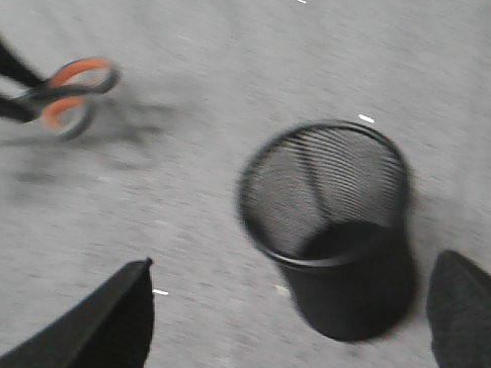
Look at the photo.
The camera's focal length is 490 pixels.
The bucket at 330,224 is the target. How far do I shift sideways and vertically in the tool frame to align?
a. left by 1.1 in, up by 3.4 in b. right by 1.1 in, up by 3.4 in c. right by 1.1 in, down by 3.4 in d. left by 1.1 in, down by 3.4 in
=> c. right by 1.1 in, down by 3.4 in
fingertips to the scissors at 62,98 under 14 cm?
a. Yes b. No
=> b. No
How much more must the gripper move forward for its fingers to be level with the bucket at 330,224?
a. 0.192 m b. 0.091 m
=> a. 0.192 m
